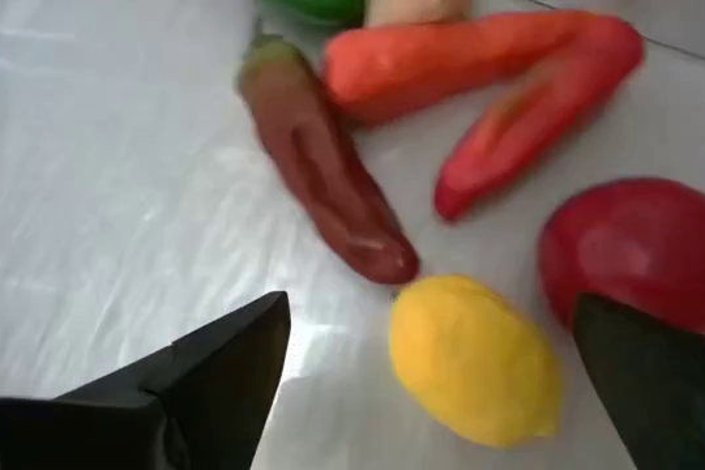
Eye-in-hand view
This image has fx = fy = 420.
> Panning a tight window horizontally from the red pepper @ 572,82 toward the carrot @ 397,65: is that a pan to the right or left?
left
> False or true: from the camera, it is false that the carrot is left of the red pepper @ 572,82?
false
